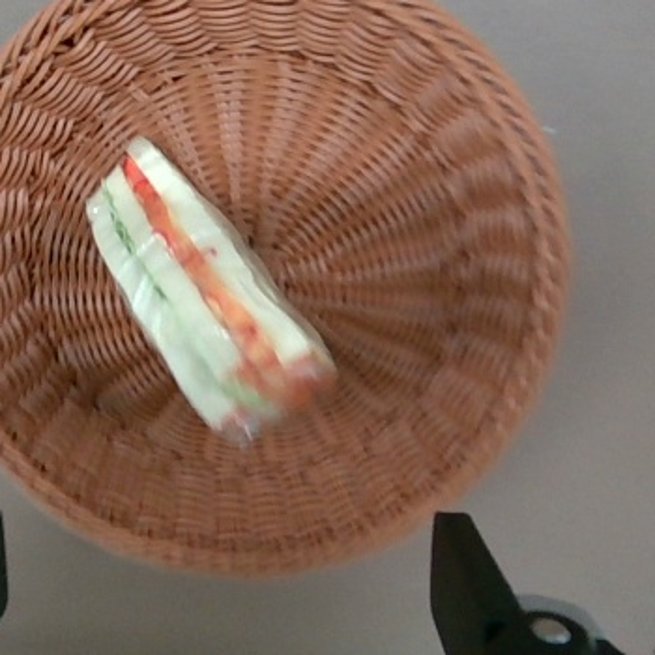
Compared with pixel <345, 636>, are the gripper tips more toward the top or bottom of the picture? top
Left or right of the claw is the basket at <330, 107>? right
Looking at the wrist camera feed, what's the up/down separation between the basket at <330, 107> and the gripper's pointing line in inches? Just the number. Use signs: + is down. -4.2
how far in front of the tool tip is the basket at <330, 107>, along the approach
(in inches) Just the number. 8.1
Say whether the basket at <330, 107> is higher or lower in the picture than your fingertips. higher
